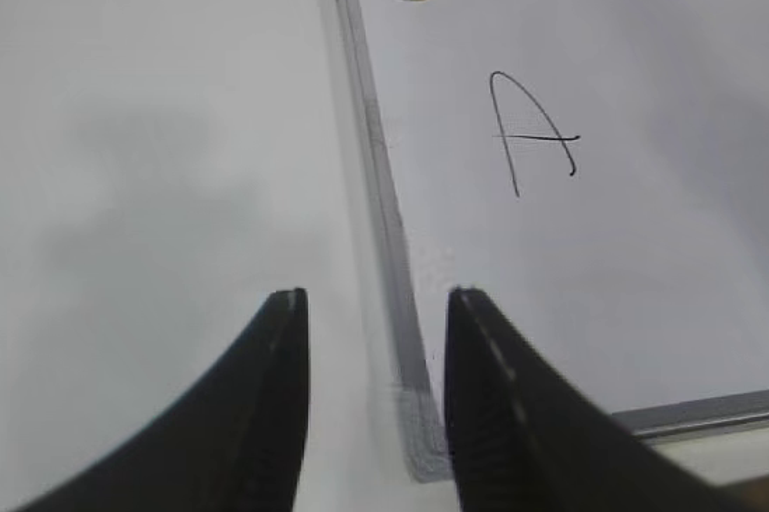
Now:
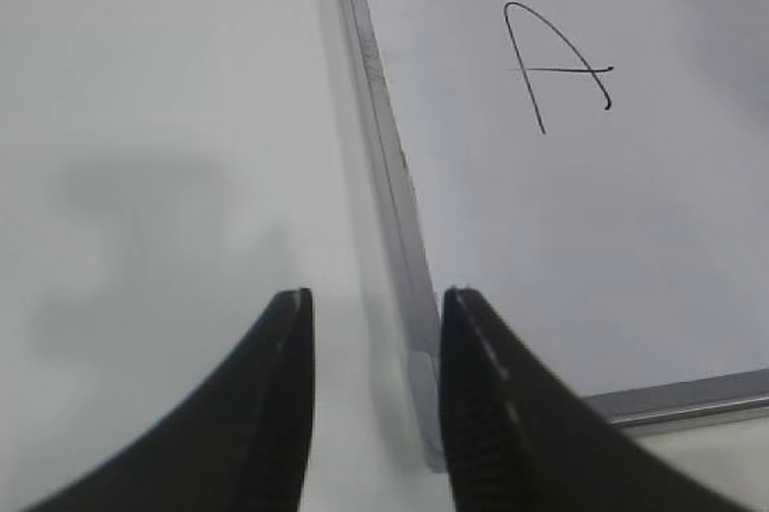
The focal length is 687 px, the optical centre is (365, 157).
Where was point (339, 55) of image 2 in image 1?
[347, 120]
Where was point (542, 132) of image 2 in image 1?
[517, 196]
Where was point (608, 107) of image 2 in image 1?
[573, 173]
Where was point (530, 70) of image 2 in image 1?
[509, 137]
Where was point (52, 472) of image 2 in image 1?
hidden
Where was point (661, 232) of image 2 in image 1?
[610, 289]
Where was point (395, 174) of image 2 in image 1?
[393, 232]
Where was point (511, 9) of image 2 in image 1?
[496, 78]
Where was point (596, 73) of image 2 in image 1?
[565, 141]
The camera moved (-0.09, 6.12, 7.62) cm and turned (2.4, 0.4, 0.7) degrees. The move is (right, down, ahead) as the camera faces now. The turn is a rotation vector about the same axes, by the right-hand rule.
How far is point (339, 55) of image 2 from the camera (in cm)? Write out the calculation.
In image 1: (347, 120)
Lens distortion: small
Without the rotation = (347, 120) rotated by (-2.4, -0.4, -0.7) degrees = (342, 149)
Shift in y = 149 − 55 = 94 px
Pixels from centre = 149 − 157 = -8 px
Depth = (focal length × move down − pixels from centre × move ahead) / shift = (687 × 6.12 − (-8) × 7.62) / 94 = (4204.44 − (-60.96)) / 94 = 4265.4 / 94 = 45.4 cm
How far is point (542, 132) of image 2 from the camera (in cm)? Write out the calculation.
In image 1: (517, 196)
Lens distortion: small
Without the rotation = (517, 196) rotated by (-2.4, -0.4, -0.7) degrees = (513, 223)
Shift in y = 223 − 132 = 91 px
Pixels from centre = 223 − 157 = 66 px
Depth = (focal length × move down − pixels from centre × move ahead) / shift = (687 × 6.12 − 66 × 7.62) / 91 = (4204.44 − 502.92) / 91 = 3701.52 / 91 = 40.7 cm
